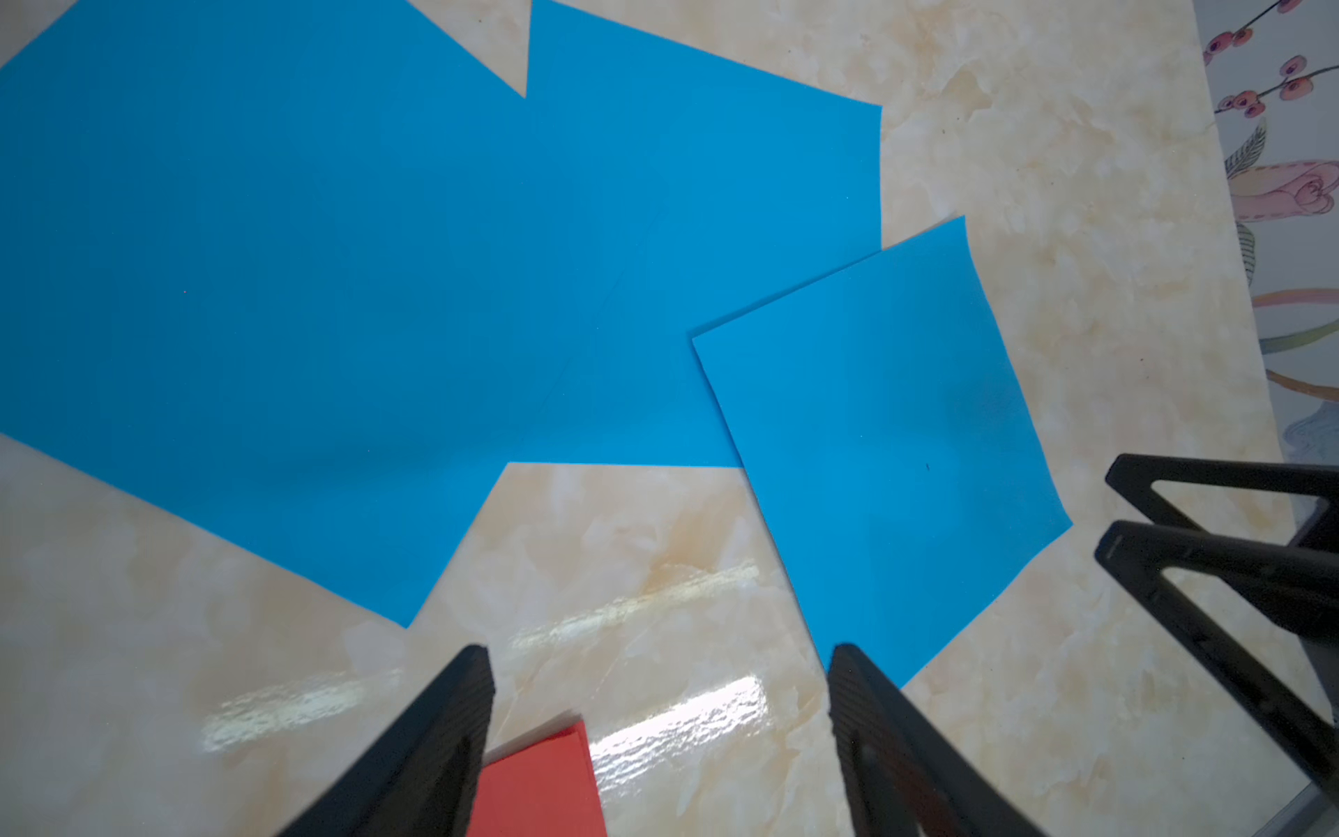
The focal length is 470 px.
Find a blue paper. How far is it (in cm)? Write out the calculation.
Position in the image: (867, 390)
Edge pixels: (826, 277), (966, 624)
Apparent size = sqrt((966 - 826)^2 + (624 - 277)^2) = 374 px
Actual size: about 19.2 cm
Distance = focal length * actual size / apparent size = 470 * 19.2 / 374 = 24.1 cm
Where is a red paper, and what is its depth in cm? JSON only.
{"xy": [537, 794], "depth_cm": 17.8}
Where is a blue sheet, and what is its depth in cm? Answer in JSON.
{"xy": [318, 248], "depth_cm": 16.9}
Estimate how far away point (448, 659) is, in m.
0.173
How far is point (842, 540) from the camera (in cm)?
23.3
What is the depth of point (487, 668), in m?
0.095
